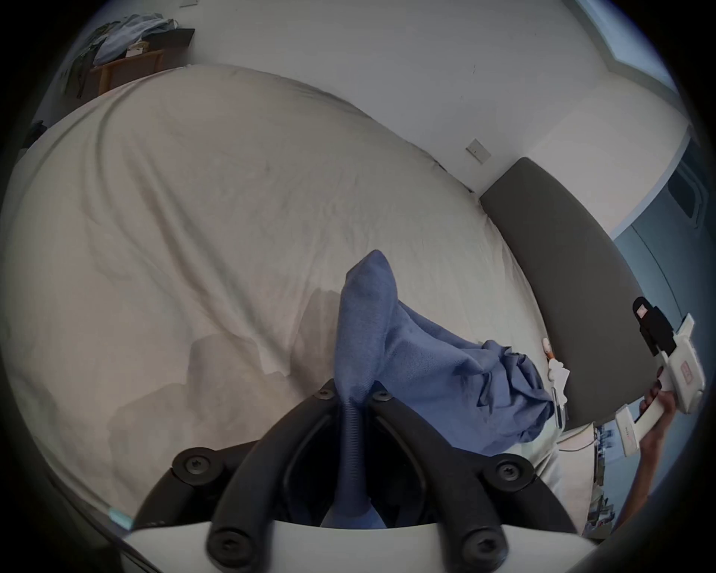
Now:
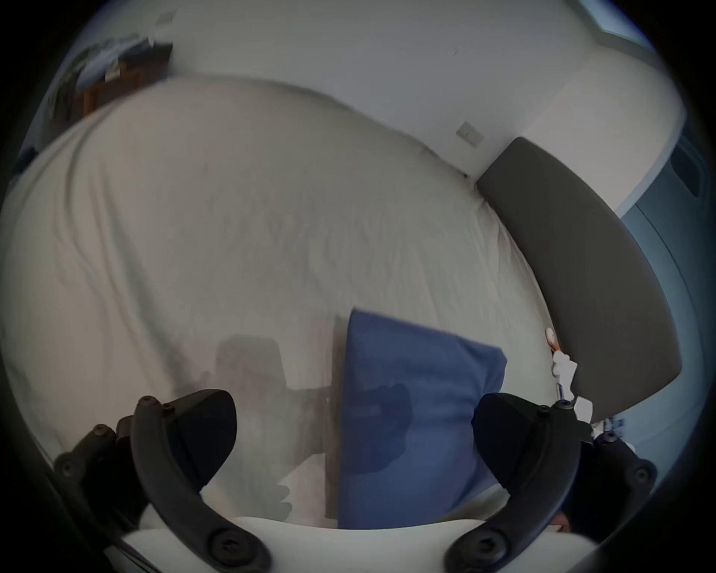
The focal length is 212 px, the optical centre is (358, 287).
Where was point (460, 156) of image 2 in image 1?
[466, 172]
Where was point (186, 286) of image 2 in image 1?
[278, 285]
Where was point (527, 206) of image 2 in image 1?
[528, 224]
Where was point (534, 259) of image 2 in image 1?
[531, 274]
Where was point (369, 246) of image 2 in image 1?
[415, 259]
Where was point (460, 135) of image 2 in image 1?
[469, 152]
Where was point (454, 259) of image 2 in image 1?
[472, 272]
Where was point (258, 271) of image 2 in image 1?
[341, 275]
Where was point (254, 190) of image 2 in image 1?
[318, 196]
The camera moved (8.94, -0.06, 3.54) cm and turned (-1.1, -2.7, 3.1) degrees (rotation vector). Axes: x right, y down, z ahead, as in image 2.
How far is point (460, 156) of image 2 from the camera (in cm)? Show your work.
Match in image 1: (466, 172)
Lens distortion: too large to triangulate
Depth by eye ≈ 109.8 cm
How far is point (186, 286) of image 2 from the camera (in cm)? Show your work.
Match in image 1: (278, 285)
Lens distortion: too large to triangulate
Depth by eye ≈ 14.8 cm
